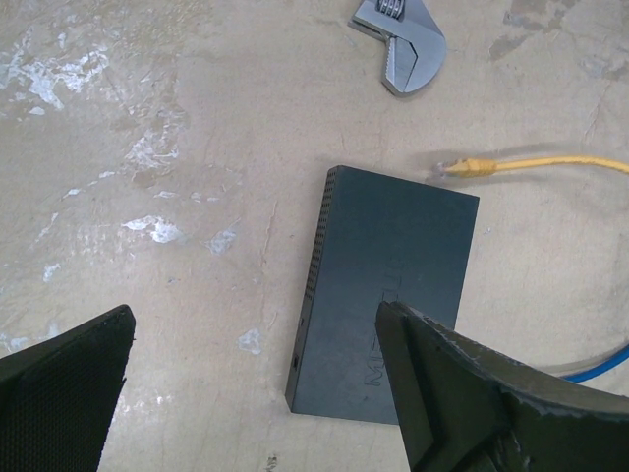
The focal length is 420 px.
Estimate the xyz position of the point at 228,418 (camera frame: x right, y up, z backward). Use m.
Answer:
(-0.058, -0.123, -0.279)

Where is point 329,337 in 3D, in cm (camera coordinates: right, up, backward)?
(0.9, -6.4, -26.7)

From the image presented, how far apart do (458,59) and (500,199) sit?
4.16 inches

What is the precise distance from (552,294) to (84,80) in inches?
14.33

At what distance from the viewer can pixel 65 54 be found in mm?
249

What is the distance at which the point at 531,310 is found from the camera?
0.330 meters

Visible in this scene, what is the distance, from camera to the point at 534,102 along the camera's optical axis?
325mm

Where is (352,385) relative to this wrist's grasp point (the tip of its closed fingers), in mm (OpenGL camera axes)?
(42, -70, -124)

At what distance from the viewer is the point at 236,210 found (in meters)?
0.276

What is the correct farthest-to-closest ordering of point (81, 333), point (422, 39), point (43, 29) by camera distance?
1. point (422, 39)
2. point (43, 29)
3. point (81, 333)

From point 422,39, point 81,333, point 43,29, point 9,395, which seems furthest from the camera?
point 422,39

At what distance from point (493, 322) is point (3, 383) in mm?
317

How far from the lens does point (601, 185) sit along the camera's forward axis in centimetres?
34.1

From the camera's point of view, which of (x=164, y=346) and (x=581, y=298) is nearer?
(x=164, y=346)

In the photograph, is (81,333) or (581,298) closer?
(81,333)

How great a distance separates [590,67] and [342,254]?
0.811 feet

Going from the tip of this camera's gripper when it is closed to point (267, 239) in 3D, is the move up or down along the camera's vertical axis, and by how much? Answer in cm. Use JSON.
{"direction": "up", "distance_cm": 2.3}

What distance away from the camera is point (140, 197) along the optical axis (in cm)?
26.1

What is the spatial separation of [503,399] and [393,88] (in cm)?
25.0

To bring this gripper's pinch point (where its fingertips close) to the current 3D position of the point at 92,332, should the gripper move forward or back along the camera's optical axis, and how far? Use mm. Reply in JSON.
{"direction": "back", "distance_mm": 42}

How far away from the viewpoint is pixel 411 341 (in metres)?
0.120

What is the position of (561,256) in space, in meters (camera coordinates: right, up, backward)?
(0.189, -0.016, -0.335)

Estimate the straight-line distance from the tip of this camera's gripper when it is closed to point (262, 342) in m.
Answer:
0.144

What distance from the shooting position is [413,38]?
28.5 cm

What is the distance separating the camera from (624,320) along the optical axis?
0.350 m

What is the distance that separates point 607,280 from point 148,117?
0.363 metres

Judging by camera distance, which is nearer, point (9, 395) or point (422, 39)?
point (9, 395)
